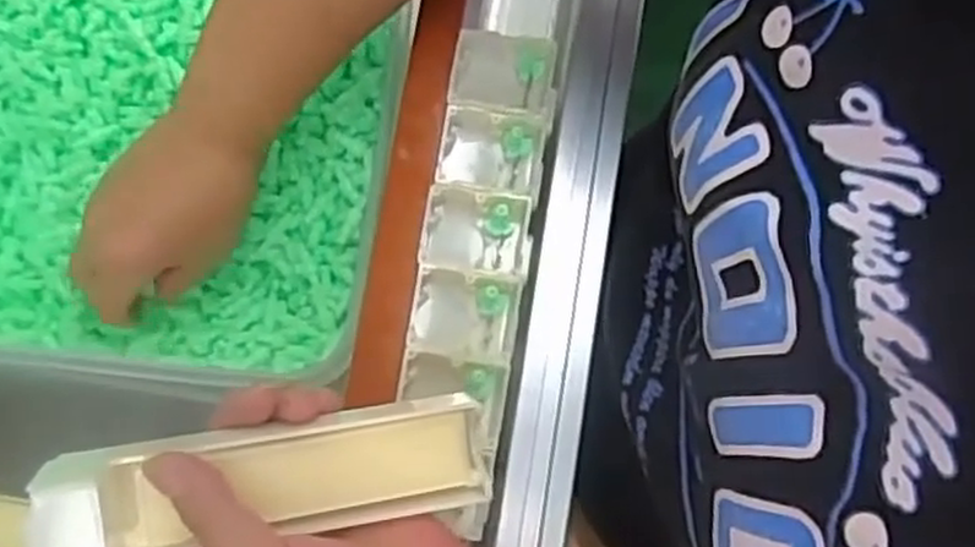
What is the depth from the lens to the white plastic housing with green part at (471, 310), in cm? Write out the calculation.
Opposite edges: (410, 316), (518, 315)
Physical span across the view: about 4.5 cm
Span in the image = sqrt((518 - 410)^2 + (316 - 315)^2) = 108 px
Focal length: about 910 px
Depth = focal length * physical span / span in the image = 910 * 4.5 / 108 = 37.9 cm
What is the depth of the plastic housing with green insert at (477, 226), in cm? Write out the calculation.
Opposite edges: (422, 239), (531, 238)
Physical span across the view: about 4.7 cm
Span in the image = sqrt((531 - 422)^2 + (239 - 238)^2) = 109 px
Depth = focal length * physical span / span in the image = 910 * 4.7 / 109 = 39.2 cm
